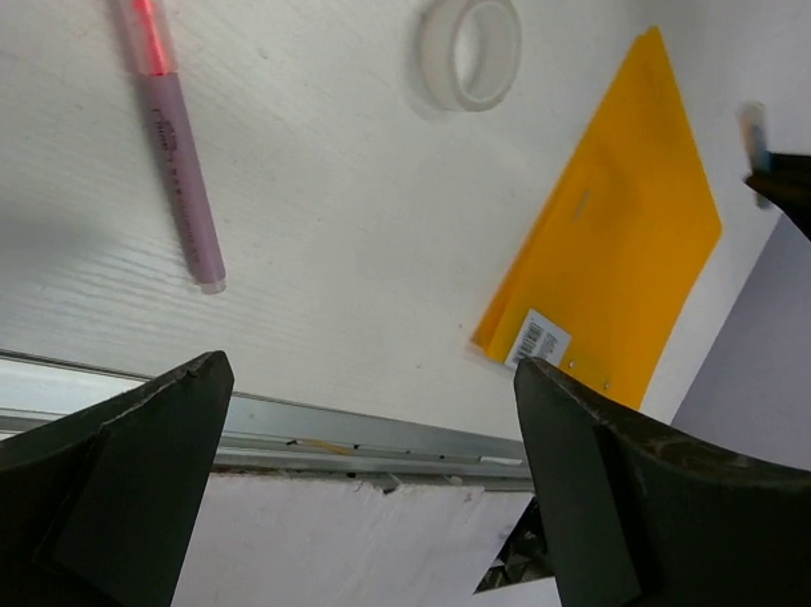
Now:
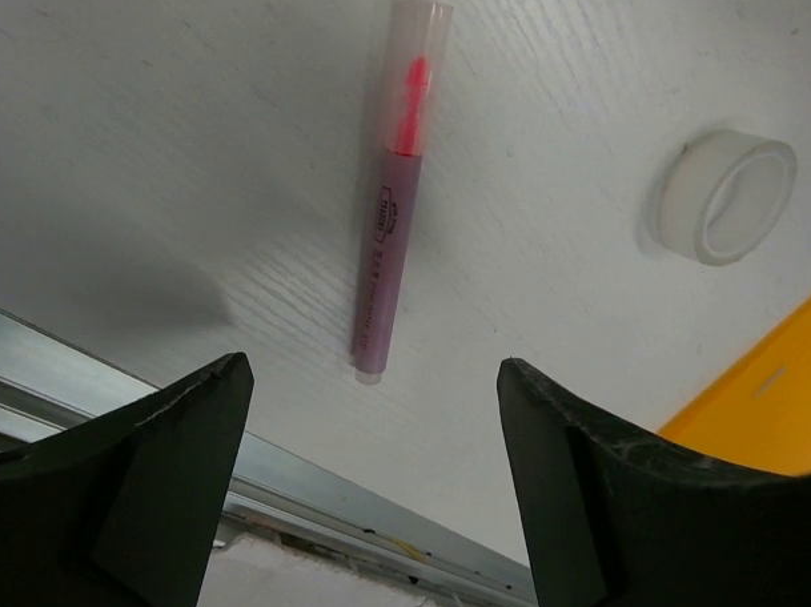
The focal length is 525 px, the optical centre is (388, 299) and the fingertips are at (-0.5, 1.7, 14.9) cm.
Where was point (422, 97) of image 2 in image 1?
[154, 18]
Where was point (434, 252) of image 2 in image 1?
[230, 161]
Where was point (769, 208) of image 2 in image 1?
[508, 51]
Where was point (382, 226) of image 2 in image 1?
[167, 146]
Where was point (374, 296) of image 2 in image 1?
[186, 210]
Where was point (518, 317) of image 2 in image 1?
[335, 202]
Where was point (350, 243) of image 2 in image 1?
[148, 171]
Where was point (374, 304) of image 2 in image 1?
[189, 218]
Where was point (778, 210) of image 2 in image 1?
[516, 51]
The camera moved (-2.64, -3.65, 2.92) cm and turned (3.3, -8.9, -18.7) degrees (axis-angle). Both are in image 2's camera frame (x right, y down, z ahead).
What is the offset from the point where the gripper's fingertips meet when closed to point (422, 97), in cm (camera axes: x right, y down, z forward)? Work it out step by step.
In image 1: (154, 18)
Lens distortion: small
Without the rotation = (154, 18) rotated by (-3.3, 8.9, 18.7) degrees = (339, 23)
Disparity in x = 339 − 422 = -83 px
Pixels from centre = 339 − 388 = -49 px
Depth = (focal length × move right − pixels from centre × move ahead) ÷ disparity = (525 × (-2.64) − (-49) × 2.92) ÷ (-83) = (-1386 − (-143.08)) ÷ (-83) = -1242.92 ÷ (-83) = 15.0 cm
Right of the camera = (x − centre x) × depth ÷ focal length = (422 − 388) × 15.0 ÷ 525 = 1.0 cm
Down from the camera = (y − centre y) × depth ÷ focal length = (97 − 299) × 15.0 ÷ 525 = -5.8 cm
Offset = (right, down, depth) − fingertips = (1.0, -5.8, 15.0) − (-0.5, 1.7, 14.9) = (1.5, -7.5, 0.1) cm
If I closed now, would that point be between the fingertips? no
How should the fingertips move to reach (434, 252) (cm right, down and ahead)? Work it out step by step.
In image 1: (230, 161)
Lens distortion: small
Without the rotation = (230, 161) rotated by (-3.3, 8.9, 18.7) degrees = (361, 167)
Disparity in y = 167 − 252 = -85 px
Pixels from centre = 167 − 299 = -132 px
Depth = (focal length × move down − pixels from centre × move ahead) ÷ disparity = (525 × (-3.65) − (-132) × 2.92) ÷ (-85) = (-1916.25 − (-385.44)) ÷ (-85) = -1530.81 ÷ (-85) = 18.0 cm
Right of the camera = (x − centre x) × depth ÷ focal length = (434 − 388) × 18.0 ÷ 525 = 1.6 cm
Down from the camera = (y − centre y) × depth ÷ focal length = (252 − 299) × 18.0 ÷ 525 = -1.6 cm
Offset = (right, down, depth) − fingertips = (1.6, -1.6, 18.0) − (-0.5, 1.7, 14.9) = (2.1, -3.3, 3.1) cm
If I closed now, would that point be between the fingertips? no
